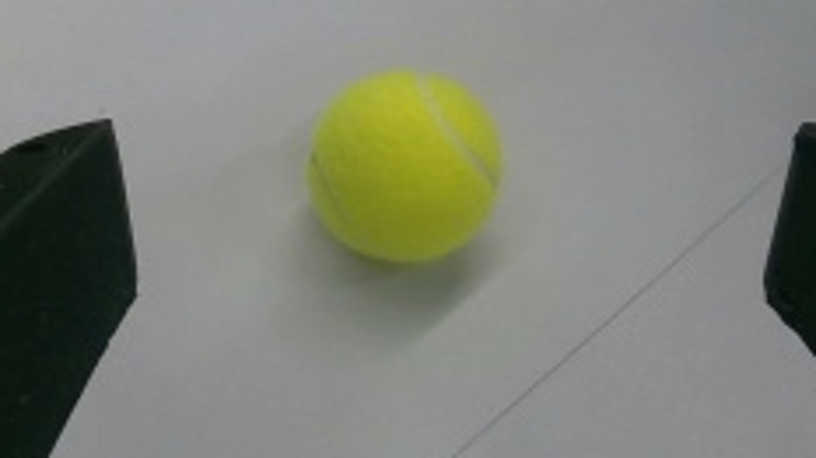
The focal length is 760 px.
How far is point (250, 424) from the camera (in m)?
0.234
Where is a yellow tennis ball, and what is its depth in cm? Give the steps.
Position in the image: (404, 148)
Edge pixels: (309, 166), (499, 166)
Apparent size = 499 − 309 = 190 px
Physical size ≈ 6.2 cm
Distance from the camera = focal length × physical size ÷ apparent size = 760 × 6.2 ÷ 190 = 24.8 cm
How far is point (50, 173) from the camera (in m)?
0.080
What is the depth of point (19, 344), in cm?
7.4
